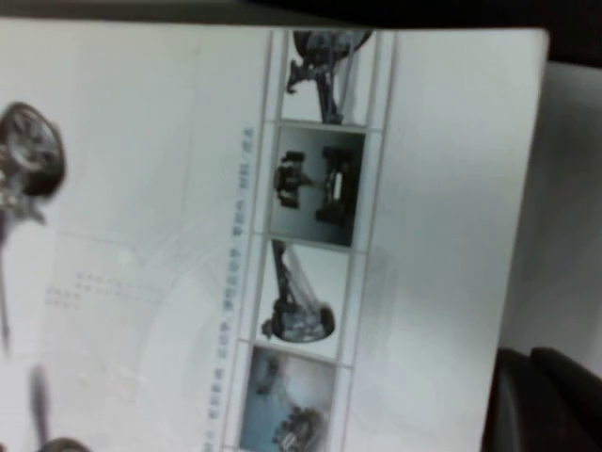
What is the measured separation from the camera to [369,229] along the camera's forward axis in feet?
0.417

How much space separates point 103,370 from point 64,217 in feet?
0.136

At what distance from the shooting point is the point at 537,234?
0.139m

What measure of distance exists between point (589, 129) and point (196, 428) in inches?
4.67

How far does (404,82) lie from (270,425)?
0.274 ft

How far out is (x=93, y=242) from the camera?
0.149 metres

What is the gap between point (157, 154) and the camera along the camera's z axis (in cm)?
14.2

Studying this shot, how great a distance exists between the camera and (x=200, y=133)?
13.9 cm

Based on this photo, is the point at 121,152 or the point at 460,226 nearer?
the point at 460,226

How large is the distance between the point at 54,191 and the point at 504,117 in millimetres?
113

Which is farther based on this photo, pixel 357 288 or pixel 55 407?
pixel 55 407

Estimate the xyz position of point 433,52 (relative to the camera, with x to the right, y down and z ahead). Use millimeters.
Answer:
(28, -38, 118)

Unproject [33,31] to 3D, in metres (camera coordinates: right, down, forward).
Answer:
(-0.070, -0.054, 0.151)

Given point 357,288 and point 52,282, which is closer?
point 357,288

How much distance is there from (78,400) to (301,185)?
83 millimetres

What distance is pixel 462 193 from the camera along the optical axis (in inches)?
4.71

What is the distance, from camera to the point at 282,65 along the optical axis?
0.429 ft

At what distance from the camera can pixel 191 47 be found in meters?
0.139

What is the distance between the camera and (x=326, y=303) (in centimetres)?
13.1

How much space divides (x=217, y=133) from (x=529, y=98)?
0.069 metres

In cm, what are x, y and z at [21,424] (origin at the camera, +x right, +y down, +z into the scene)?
(-7.7, 5.1, 15.9)
